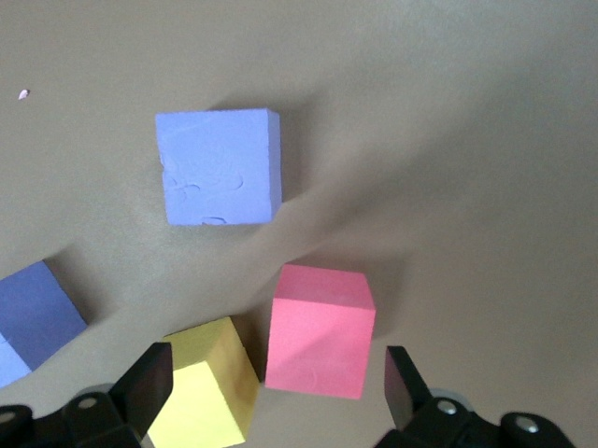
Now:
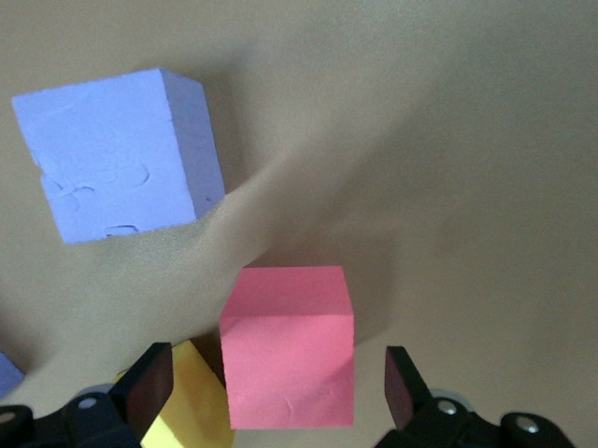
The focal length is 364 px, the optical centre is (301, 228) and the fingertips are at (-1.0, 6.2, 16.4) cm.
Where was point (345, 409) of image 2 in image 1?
[356, 384]
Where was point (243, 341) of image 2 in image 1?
[287, 319]
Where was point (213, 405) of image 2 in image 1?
[242, 372]
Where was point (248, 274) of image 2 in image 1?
[289, 269]
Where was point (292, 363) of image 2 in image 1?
[322, 341]
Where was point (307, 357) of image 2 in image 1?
[335, 338]
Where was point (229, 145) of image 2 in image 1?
[291, 165]
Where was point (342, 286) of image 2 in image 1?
[366, 287]
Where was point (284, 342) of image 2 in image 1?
[319, 324]
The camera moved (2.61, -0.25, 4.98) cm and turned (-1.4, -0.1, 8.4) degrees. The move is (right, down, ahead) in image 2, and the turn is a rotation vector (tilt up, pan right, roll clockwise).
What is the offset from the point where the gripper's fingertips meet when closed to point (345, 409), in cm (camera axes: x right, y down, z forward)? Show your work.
In image 1: (356, 384)
Lens distortion: small
Without the rotation = (356, 384) rotated by (1.4, 0.1, -8.4) degrees = (377, 364)
Shift in y = 364 - 409 = -45 px
Pixels from centre = 364 - 228 = 136 px
Depth = (focal length × move down - pixels from centre × move ahead) / shift = (364 × (-0.25) - 136 × 4.98) / (-45) = (-91 - 677.28) / (-45) = -768.28 / (-45) = 17.1 cm
Right of the camera = (x - centre x) × depth / focal length = (345 - 301) × 17.1 / 364 = 2.1 cm
Down from the camera = (y - centre y) × depth / focal length = (409 - 228) × 17.1 / 364 = 8.5 cm
From the fingertips = (right, down, depth) - fingertips = (2.1, 8.5, 17.1) - (-1.0, 6.2, 16.4) = (3.1, 2.3, 0.7) cm
Is that point where the fingertips would close? no
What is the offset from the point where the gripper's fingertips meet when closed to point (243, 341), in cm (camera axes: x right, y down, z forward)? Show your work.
In image 1: (287, 319)
Lens distortion: small
Without the rotation = (287, 319) rotated by (1.4, 0.1, -8.4) degrees = (300, 311)
Shift in x = 300 - 243 = 57 px
Pixels from centre = 300 - 301 = -1 px
Depth = (focal length × move right - pixels from centre × move ahead) / shift = (364 × 2.61 - (-1) × 4.98) / 57 = (950.04 - (-4.98)) / 57 = 955.02 / 57 = 16.8 cm
Right of the camera = (x - centre x) × depth / focal length = (243 - 301) × 16.8 / 364 = -2.7 cm
Down from the camera = (y - centre y) × depth / focal length = (341 - 228) × 16.8 / 364 = 5.2 cm
From the fingertips = (right, down, depth) - fingertips = (-2.7, 5.2, 16.8) - (-1.0, 6.2, 16.4) = (-1.7, -1.0, 0.4) cm
Is that point where the fingertips would close? yes
